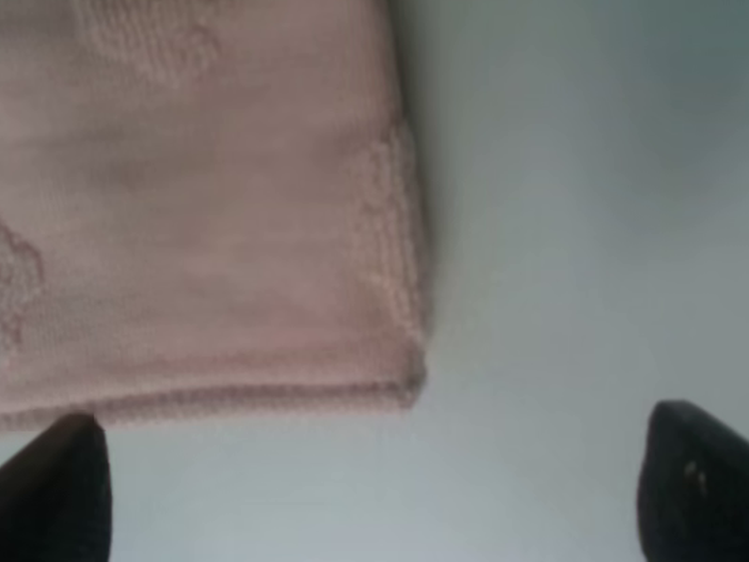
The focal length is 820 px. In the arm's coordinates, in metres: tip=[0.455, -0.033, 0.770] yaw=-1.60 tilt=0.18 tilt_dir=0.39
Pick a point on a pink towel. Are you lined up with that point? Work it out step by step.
Pink towel: at (157, 200)
Spot straight below the gripper: (370, 374)
Gap right in the picture ≈ -0.038 m
Gap up in the picture ≈ 0.031 m
Picture right, in the arm's axes = (cos(yaw), sin(yaw)) = (cos(-1.60), sin(-1.60)) = (-0.029, -1.000)
Picture up, in the arm's axes = (-sin(yaw), cos(yaw)) = (1.000, -0.029)
Move = gap right × picture right + gap up × picture up = -0.038 × (-0.029, -1.000) + 0.031 × (1.000, -0.029) = (0.032, 0.037) m
New position = tip + move = (0.455, -0.033) + (0.032, 0.037) = (0.487, 0.004) m
Distance to move = √(0.032² + 0.037²) = 0.049 m
Lined up (within 0.02 m)? 0.049 ≥ 0.02, so no
